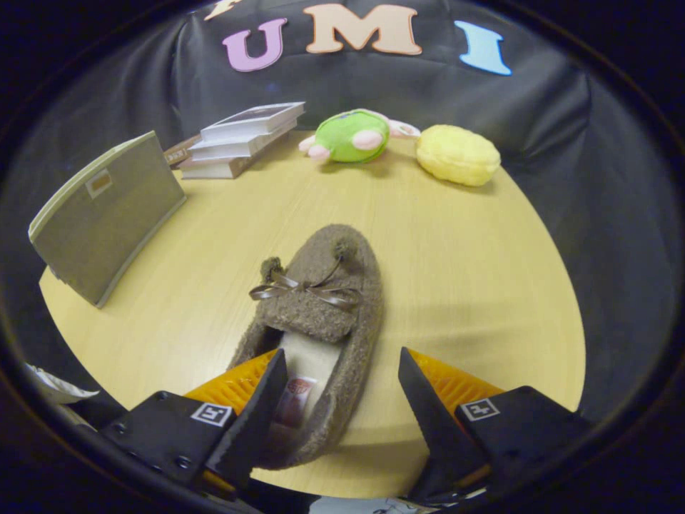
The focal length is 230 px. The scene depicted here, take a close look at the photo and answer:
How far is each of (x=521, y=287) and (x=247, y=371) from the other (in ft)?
1.022

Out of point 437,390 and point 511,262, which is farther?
point 511,262

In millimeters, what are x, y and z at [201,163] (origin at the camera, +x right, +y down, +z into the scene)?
(-289, -223, 382)

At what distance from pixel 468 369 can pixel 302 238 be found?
0.259 m

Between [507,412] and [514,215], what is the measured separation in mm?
392

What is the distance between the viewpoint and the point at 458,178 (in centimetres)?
37.1

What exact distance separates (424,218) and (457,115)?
568 millimetres

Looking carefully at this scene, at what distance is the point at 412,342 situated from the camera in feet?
0.668

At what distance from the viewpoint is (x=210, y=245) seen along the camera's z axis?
29.4 cm

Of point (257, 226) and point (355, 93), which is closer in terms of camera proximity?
point (257, 226)

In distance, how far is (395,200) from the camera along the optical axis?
34.8cm

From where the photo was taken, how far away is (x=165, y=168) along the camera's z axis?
28.9 cm

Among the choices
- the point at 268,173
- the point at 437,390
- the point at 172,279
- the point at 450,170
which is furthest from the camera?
the point at 268,173

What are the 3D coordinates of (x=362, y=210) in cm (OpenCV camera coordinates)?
(2.9, -7.8, 33.3)

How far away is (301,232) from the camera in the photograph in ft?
1.002

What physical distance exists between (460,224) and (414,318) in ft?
0.599

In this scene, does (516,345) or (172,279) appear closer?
(516,345)

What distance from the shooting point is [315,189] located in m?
0.373

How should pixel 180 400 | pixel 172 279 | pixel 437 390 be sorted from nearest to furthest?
1. pixel 180 400
2. pixel 437 390
3. pixel 172 279

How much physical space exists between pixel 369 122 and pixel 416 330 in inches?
14.92

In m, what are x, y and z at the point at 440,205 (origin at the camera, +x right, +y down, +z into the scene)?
(0.153, -0.094, 0.338)

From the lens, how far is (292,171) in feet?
1.373

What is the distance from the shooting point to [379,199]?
1.147 feet
